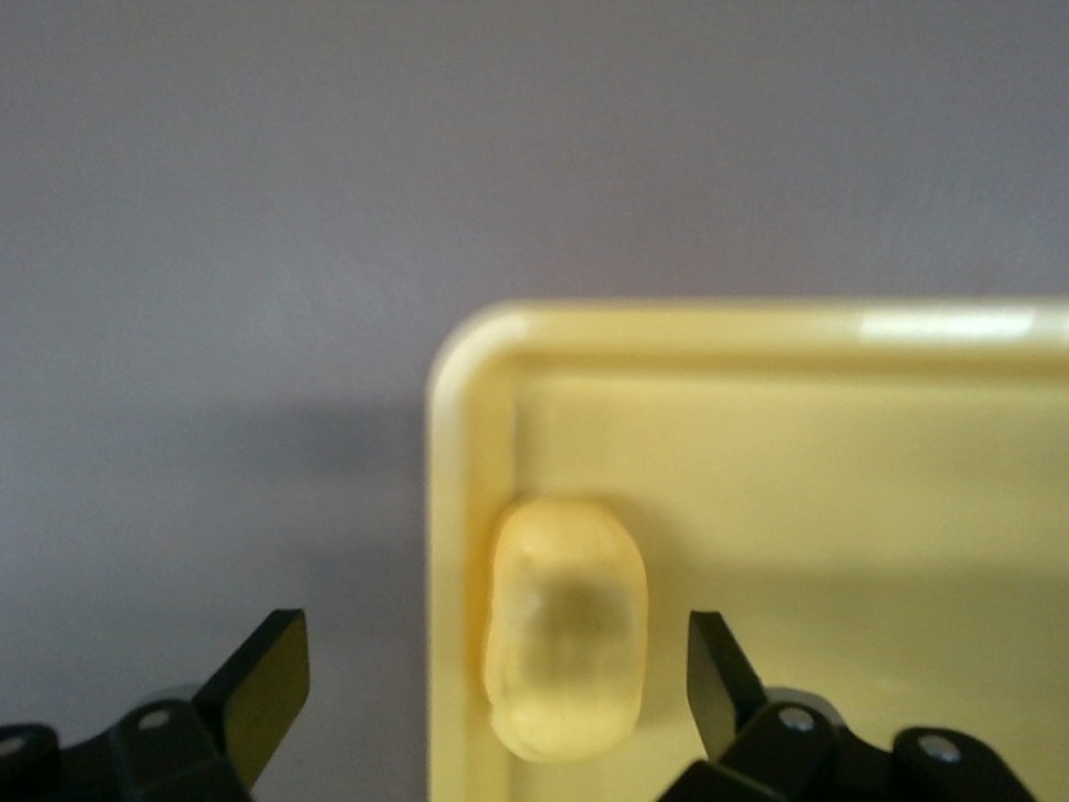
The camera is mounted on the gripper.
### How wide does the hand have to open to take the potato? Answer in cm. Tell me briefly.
The real width of the potato is roughly 5.9 cm.

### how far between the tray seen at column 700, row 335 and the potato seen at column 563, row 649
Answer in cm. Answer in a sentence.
The direct distance between the tray and the potato works out to 12.2 cm.

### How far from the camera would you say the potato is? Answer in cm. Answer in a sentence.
The z-distance from the camera to the potato is 23.3 cm.

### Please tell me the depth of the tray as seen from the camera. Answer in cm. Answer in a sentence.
Judging by eye, the tray is 22.6 cm from the camera.

